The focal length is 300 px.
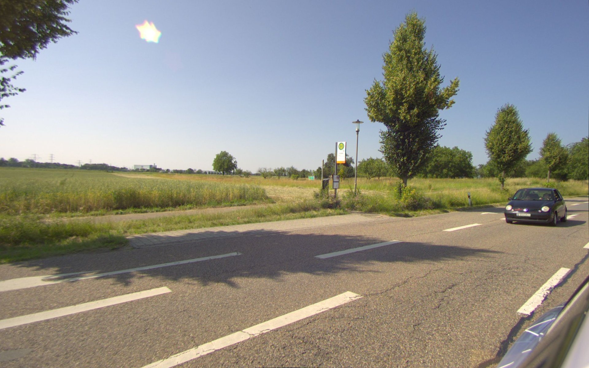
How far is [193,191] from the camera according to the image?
1642 centimetres

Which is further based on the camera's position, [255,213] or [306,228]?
[255,213]

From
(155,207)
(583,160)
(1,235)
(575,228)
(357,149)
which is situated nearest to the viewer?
(1,235)

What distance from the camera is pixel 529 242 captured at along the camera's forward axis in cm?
789

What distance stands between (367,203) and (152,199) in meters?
10.8

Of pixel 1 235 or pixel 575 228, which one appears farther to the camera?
pixel 575 228

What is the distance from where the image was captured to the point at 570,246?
24.1ft

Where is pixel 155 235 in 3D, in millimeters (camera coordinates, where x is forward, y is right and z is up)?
(8318, -3696, -1460)

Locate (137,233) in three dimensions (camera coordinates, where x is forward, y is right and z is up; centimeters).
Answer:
(849, -427, -143)

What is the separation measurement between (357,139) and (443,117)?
5895mm

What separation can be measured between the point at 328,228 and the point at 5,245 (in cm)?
836

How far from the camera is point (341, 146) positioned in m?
14.8

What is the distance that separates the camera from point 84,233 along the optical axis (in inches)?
326

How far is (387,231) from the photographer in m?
9.59

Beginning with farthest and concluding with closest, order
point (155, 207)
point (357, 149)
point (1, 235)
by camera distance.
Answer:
point (357, 149)
point (155, 207)
point (1, 235)

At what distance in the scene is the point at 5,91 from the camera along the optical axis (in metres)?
7.66

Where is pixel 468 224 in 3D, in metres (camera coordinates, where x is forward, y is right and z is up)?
(11.32, 6.63, -1.57)

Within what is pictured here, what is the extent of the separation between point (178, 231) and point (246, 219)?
2897 millimetres

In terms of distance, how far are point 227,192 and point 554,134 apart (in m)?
49.9

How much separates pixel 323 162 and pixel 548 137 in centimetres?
4622

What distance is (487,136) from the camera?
32721mm

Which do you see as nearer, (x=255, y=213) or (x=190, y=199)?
(x=255, y=213)

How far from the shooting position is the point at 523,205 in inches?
468
